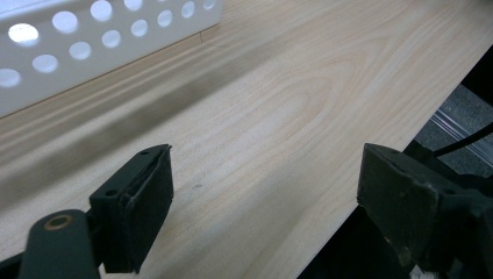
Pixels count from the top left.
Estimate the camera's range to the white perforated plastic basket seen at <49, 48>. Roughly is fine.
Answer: 103 millimetres
